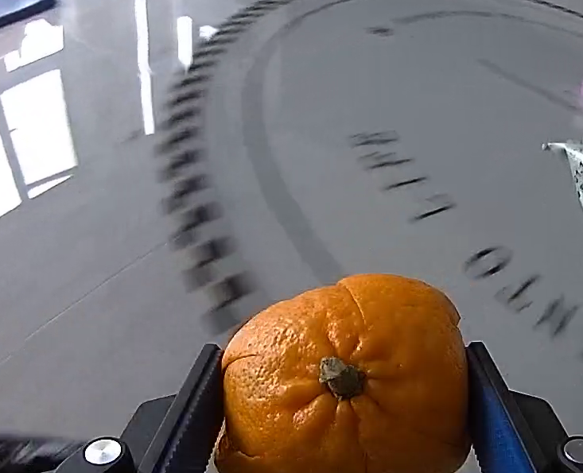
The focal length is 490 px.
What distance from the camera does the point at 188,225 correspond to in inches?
8.90

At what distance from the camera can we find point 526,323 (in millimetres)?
198

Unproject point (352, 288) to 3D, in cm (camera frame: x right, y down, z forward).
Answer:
(1.4, 1.2, 10.9)

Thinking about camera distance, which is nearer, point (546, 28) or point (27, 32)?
point (546, 28)

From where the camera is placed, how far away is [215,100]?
30.8cm

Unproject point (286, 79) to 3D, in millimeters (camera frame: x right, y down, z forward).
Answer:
(-5, -110, 336)

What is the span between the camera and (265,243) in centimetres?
22.2

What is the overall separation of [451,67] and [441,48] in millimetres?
42

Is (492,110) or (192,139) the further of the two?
(492,110)

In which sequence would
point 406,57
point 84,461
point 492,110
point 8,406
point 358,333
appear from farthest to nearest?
point 406,57, point 492,110, point 8,406, point 358,333, point 84,461

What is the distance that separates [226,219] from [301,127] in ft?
0.30

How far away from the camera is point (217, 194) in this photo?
24.3 centimetres

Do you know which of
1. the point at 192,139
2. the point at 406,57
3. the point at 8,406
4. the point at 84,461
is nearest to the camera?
the point at 84,461

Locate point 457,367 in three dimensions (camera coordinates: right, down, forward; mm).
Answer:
(35, 28, 98)

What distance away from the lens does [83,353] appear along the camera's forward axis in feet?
0.59

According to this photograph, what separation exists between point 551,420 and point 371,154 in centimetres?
21.7

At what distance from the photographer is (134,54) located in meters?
1.31

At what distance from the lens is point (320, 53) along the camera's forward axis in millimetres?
374

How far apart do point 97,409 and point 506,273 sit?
0.19 m

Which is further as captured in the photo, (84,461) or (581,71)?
(581,71)

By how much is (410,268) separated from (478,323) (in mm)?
40

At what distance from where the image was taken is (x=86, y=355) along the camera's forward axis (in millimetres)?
180

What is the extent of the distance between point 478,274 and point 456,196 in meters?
0.06
